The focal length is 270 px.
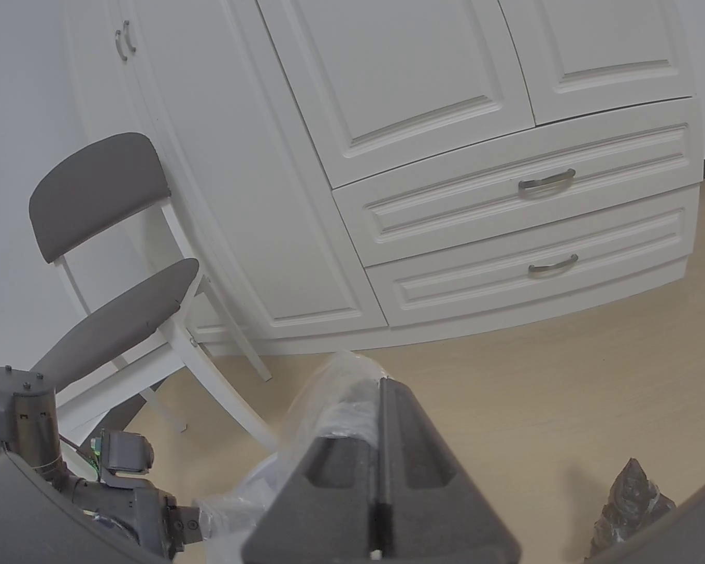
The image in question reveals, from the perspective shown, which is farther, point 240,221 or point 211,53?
point 240,221

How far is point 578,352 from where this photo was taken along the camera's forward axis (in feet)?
1.475

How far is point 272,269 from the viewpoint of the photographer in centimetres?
67.4

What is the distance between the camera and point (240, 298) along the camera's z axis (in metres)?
0.768

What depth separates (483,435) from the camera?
42.9 centimetres

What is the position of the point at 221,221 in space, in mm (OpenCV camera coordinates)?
(-334, -146, 635)

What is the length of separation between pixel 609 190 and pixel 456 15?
1.367 feet

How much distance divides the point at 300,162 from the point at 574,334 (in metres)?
0.699

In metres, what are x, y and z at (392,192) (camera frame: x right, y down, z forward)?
(0.074, -0.166, 0.479)

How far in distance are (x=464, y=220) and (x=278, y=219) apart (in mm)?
396

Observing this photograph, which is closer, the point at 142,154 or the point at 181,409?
the point at 142,154

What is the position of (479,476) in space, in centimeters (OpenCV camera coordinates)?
(20.3, 33.0, 37.2)

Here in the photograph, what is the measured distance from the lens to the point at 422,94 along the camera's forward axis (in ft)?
1.219

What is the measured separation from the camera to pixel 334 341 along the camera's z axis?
77.3 centimetres

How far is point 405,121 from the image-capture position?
405mm

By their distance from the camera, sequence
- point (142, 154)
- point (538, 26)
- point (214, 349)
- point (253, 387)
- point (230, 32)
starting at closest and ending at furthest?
1. point (538, 26)
2. point (230, 32)
3. point (142, 154)
4. point (253, 387)
5. point (214, 349)

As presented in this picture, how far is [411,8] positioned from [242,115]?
383 millimetres

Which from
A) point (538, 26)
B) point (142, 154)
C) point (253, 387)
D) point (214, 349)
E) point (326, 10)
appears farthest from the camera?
point (214, 349)

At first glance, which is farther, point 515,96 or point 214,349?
point 214,349

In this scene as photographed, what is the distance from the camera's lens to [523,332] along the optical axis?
566mm

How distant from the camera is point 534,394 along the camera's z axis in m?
0.438

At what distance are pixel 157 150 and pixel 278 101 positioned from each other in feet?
1.303

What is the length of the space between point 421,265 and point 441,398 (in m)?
0.286
